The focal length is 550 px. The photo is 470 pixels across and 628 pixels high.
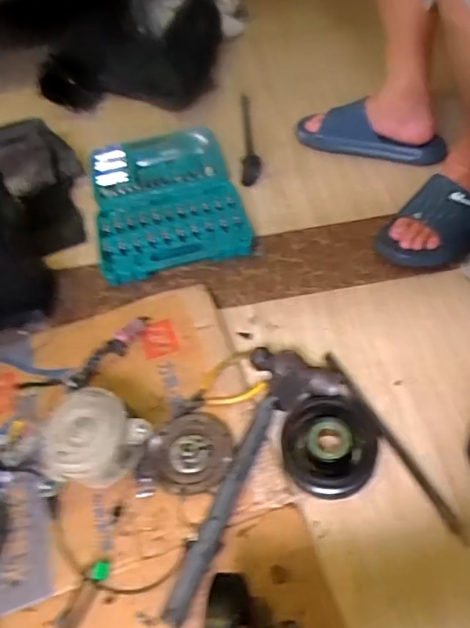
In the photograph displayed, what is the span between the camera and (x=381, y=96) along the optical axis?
0.974m

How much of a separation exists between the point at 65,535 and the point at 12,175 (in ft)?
2.345

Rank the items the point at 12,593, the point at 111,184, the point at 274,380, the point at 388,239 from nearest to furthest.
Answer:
the point at 12,593, the point at 274,380, the point at 388,239, the point at 111,184

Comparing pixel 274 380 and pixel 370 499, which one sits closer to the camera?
pixel 370 499

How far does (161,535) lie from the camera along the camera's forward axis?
1.969 feet

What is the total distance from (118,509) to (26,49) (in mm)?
1251

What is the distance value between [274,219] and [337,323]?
259mm

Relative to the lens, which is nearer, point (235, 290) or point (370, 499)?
point (370, 499)

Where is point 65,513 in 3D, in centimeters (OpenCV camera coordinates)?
(-18.9, 22.2, 62.6)

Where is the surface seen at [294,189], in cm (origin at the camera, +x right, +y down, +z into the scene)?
(11.2, -23.1, 100.2)

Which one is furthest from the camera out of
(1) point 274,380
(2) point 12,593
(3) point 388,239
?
(3) point 388,239

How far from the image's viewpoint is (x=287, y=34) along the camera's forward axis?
1670 mm

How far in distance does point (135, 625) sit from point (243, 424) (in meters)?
0.238

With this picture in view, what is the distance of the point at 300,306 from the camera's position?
31.63 inches

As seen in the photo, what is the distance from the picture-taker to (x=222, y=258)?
34.34 inches

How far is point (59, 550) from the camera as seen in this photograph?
23.56 inches

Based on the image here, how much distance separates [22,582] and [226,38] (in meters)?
1.314

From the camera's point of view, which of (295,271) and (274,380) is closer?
(274,380)

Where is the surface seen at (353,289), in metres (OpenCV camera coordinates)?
(0.180, -0.037, 0.818)

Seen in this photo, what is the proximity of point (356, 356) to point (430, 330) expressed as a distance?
0.114 meters

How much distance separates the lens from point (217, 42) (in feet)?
4.421

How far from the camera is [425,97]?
931mm

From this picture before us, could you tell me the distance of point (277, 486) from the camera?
24.18 inches
